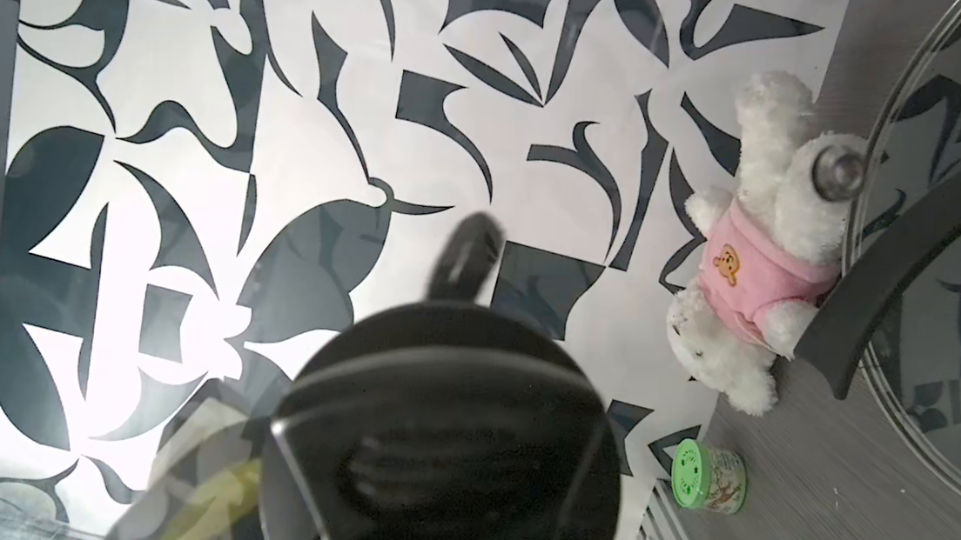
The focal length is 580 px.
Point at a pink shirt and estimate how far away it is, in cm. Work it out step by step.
Position in the image: (751, 276)
Edges: (727, 326), (778, 246)
Size in the image = √((778 − 727)² + (326 − 246)²) = 95 px
Actual size ≈ 8.9 cm
Depth = focal length × actual size / size in the image = 580 × 8.9 / 95 = 54.3 cm
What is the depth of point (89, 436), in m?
0.794
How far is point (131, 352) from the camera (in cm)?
76.8
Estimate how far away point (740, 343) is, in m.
0.578
